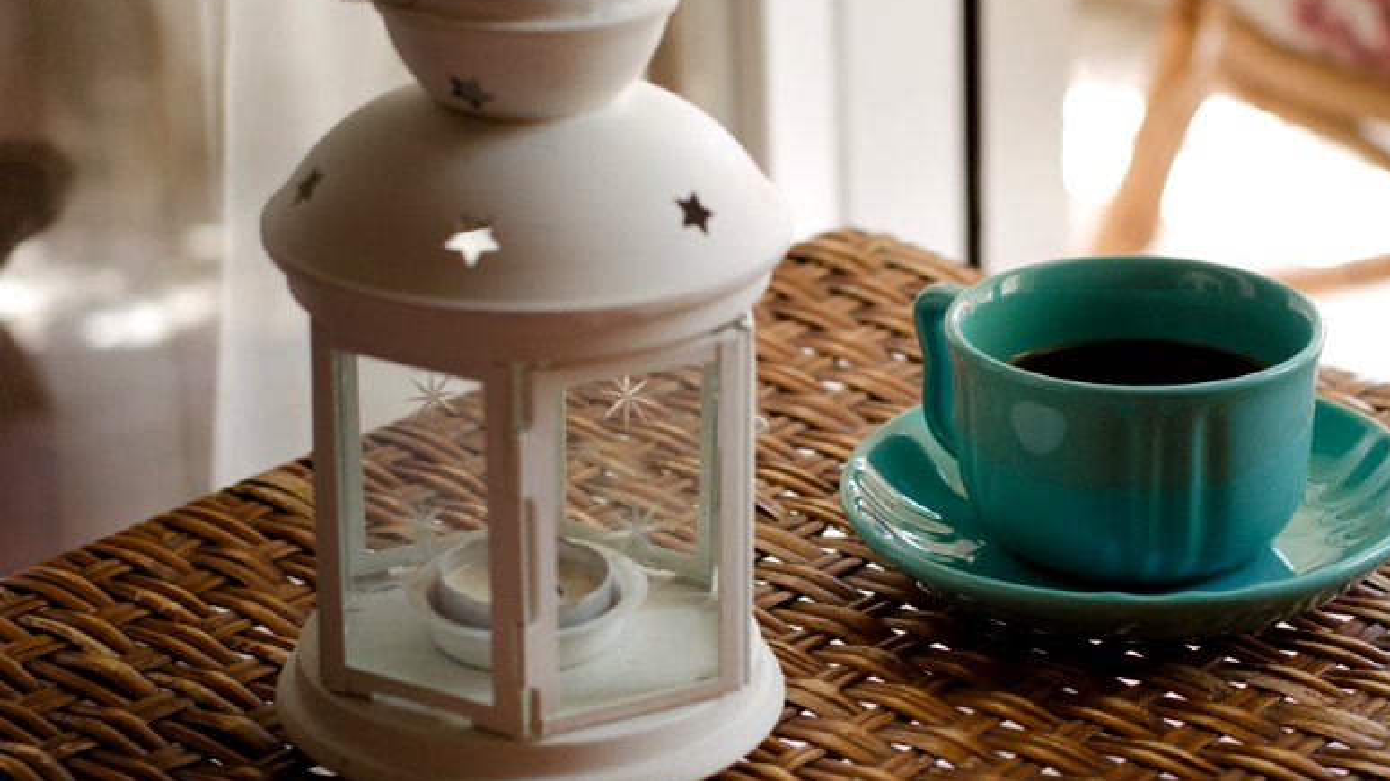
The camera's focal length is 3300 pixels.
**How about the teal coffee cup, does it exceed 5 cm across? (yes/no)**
yes

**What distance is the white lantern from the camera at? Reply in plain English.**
About 74.2 cm from the camera.

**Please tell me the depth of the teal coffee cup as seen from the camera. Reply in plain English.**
Around 81.0 cm.

